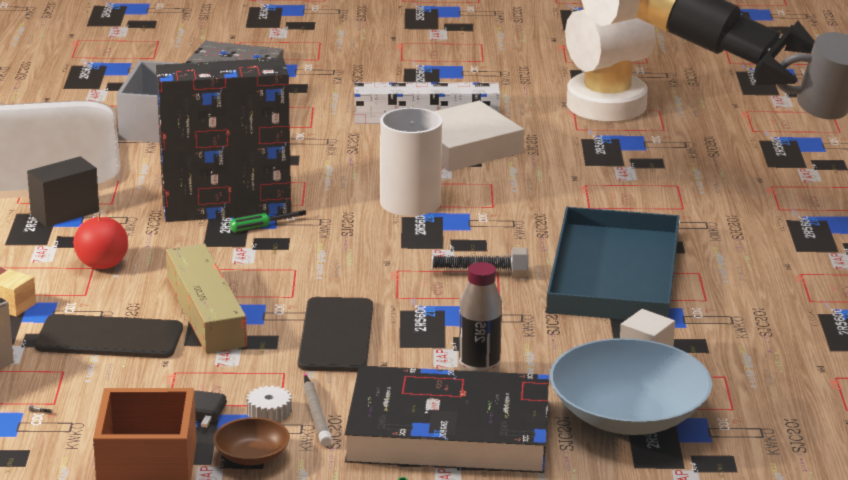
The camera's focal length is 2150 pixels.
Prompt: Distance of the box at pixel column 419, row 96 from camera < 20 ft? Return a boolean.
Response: true

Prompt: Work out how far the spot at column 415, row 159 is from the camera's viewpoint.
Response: 8.8 ft

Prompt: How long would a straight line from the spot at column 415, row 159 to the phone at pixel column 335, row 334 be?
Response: 1.1 ft

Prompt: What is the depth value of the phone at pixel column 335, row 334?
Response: 7.9 ft

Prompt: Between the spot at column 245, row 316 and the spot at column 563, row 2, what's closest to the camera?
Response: the spot at column 245, row 316

